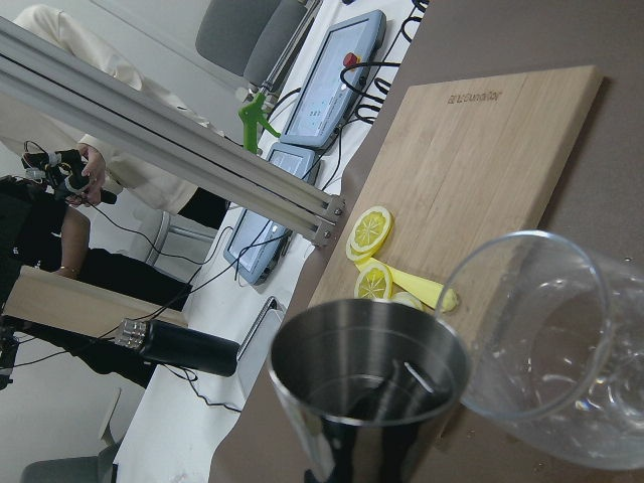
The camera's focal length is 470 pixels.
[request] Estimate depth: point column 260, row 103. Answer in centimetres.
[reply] 112.4 cm
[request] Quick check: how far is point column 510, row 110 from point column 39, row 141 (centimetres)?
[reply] 132.5 cm
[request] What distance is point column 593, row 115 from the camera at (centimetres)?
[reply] 37.8 cm
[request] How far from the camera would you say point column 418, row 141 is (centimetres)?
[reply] 52.3 cm
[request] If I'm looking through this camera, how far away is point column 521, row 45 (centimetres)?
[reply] 47.2 cm
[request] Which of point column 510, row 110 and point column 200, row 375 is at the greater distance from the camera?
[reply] point column 200, row 375
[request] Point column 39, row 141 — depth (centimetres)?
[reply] 131.6 cm
